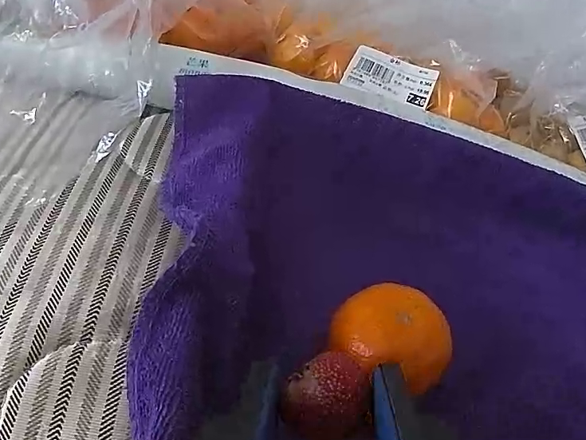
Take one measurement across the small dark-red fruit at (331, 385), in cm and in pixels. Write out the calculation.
Actual span ≈ 2.3 cm
Edge pixels: (309, 439), (345, 353)
Span in pixels = √((345 − 309)² + (439 − 353)²) = 93 px
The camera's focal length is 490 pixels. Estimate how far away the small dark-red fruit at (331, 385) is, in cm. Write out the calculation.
Distance = focal length × actual span / span in pixels = 490 × 2.3 / 93 = 12.1 cm
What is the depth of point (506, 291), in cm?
21.4
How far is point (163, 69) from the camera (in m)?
0.215
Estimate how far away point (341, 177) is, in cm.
22.0
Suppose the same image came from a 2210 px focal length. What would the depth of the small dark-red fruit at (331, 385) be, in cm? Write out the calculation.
Distance = focal length × actual span / span in pixels = 2210 × 2.3 / 93 = 54.7 cm
